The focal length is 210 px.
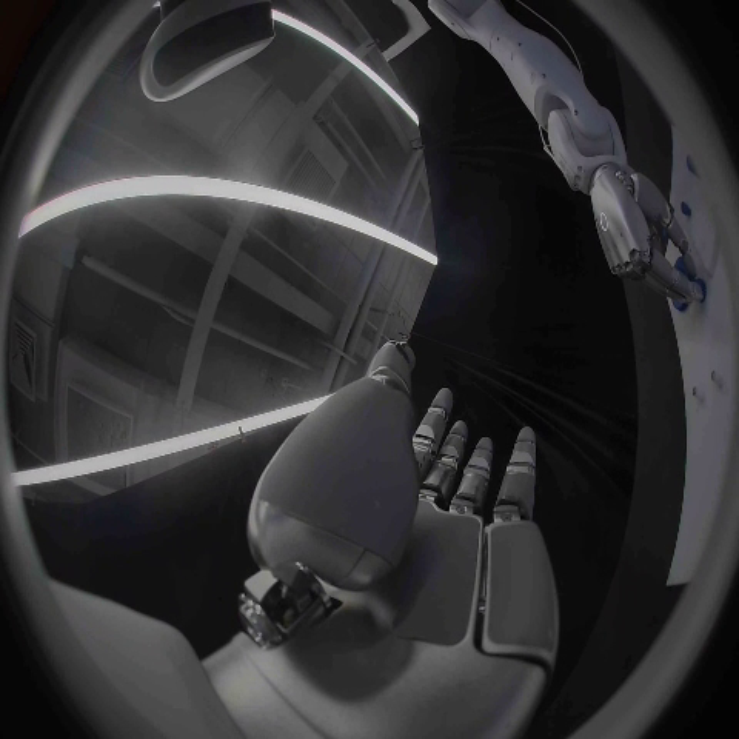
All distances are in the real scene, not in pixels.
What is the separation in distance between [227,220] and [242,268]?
1.477 feet

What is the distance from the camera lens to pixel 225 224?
5.383ft

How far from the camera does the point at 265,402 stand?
2522 mm

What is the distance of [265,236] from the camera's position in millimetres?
2007

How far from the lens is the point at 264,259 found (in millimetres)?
2072

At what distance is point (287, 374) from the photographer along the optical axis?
258.7 cm

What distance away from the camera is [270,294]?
2108 mm

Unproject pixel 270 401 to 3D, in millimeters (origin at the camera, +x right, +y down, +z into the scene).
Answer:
(-1348, 322, 2546)

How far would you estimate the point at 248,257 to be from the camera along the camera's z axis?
73.66 inches

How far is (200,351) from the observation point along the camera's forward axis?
5.799 ft

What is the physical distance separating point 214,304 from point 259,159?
1375 mm

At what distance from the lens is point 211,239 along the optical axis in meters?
1.598

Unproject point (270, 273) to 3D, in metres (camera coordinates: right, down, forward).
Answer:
(-1.131, -0.856, 2.054)

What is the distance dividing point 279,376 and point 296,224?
60.45 inches

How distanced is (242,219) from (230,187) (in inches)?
37.49

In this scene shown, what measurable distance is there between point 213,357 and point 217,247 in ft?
3.314

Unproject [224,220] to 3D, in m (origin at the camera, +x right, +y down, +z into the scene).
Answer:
(-1.526, -1.227, 1.624)
